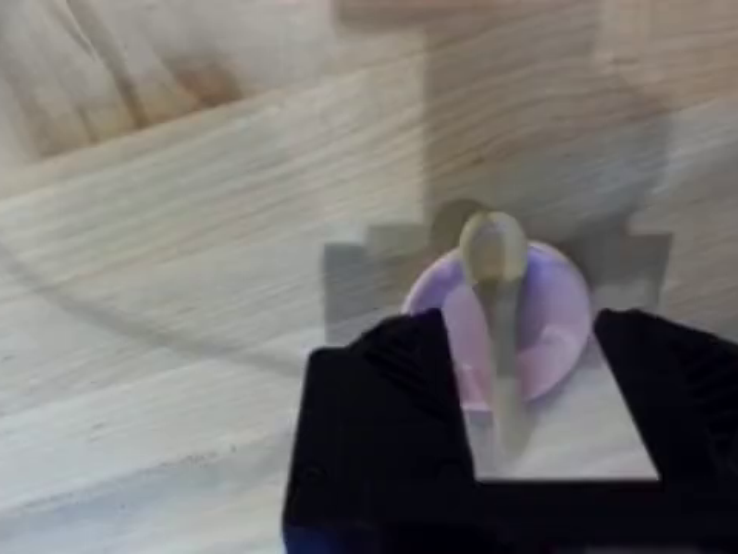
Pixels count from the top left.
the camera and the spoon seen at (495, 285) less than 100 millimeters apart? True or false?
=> False
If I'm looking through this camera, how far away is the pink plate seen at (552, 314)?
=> The z-distance from the camera to the pink plate seen at (552, 314) is 227 millimeters.
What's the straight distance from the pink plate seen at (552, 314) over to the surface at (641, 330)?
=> The Euclidean distance from the pink plate seen at (552, 314) to the surface at (641, 330) measures 53 millimeters.
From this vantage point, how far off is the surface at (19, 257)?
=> The surface at (19, 257) lies at roughly 212 millimeters from the camera.
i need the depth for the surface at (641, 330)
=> The estimated depth of the surface at (641, 330) from the camera is 175 millimeters.
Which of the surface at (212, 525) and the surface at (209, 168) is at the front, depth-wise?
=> Between the surface at (209, 168) and the surface at (212, 525), the nearer to the camera turns out to be the surface at (209, 168).
